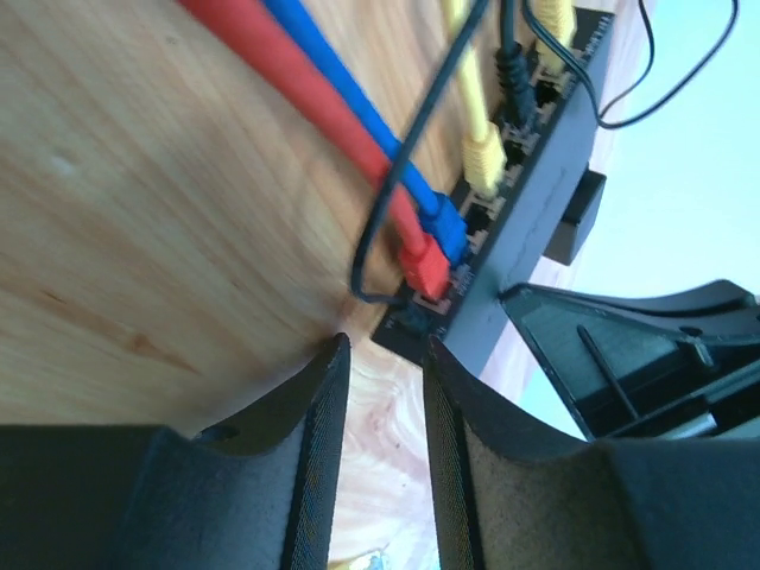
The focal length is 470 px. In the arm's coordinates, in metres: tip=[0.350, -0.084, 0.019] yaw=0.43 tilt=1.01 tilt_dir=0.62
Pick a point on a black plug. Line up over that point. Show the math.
Black plug: pixel (511, 71)
Where the gripper would land: (350, 335)
Gap right in the picture ≈ 0.071 m
Gap up in the picture ≈ 0.070 m
Picture right, in the arm's axes = (cos(yaw), sin(yaw)) = (cos(0.43), sin(0.43)) = (0.909, 0.417)
Picture up, in the arm's axes = (-sin(yaw), cos(yaw)) = (-0.417, 0.909)
Move = gap right × picture right + gap up × picture up = 0.071 × (0.909, 0.417) + 0.070 × (-0.417, 0.909) = (0.035, 0.093) m
Target = tip + move = (0.350, -0.084) + (0.035, 0.093) = (0.385, 0.009) m
Length of the move = √(0.035² + 0.093²) = 0.099 m
Lined up before the move (within 0.02 m)? 0.099 ≥ 0.02, so no
